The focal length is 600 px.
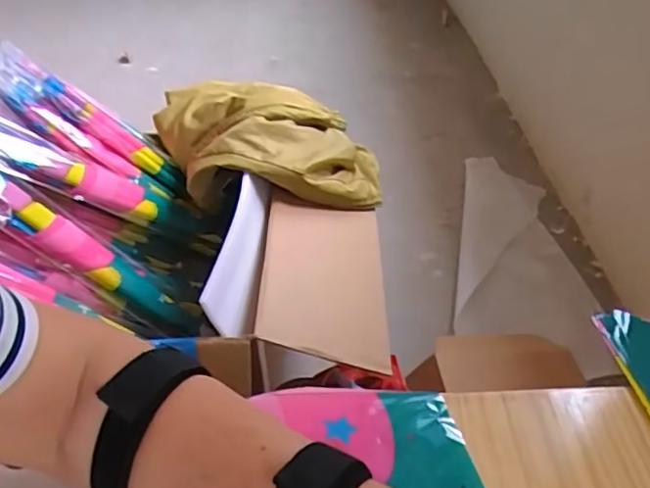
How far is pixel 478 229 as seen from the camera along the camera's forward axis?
52.76 inches

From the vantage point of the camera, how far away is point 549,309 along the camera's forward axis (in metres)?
1.319

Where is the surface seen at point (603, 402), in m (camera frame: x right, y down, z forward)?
(0.230, 0.131, 0.493)

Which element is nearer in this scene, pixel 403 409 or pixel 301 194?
pixel 403 409

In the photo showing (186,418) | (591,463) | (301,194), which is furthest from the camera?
(301,194)

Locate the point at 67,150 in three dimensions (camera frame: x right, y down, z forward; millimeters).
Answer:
(-403, -146, 932)

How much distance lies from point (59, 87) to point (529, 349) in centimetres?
93.1

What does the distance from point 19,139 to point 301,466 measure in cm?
77.8

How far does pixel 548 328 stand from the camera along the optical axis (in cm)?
130.9

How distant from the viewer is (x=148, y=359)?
280mm

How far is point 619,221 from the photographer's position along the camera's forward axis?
5.175 ft

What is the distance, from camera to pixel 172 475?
0.248 meters

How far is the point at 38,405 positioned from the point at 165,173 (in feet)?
2.881

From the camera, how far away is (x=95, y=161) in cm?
96.4

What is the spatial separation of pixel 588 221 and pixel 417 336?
521 millimetres

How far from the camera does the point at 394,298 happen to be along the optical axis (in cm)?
140.3

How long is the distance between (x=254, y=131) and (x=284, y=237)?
187mm

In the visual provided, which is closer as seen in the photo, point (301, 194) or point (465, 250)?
point (301, 194)

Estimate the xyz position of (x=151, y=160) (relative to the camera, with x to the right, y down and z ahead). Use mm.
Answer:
(-315, -152, 1081)

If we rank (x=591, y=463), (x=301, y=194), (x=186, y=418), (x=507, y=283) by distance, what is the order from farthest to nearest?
1. (x=507, y=283)
2. (x=301, y=194)
3. (x=591, y=463)
4. (x=186, y=418)

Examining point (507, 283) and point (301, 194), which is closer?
point (301, 194)

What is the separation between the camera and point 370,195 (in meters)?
1.067

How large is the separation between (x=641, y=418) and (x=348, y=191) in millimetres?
639
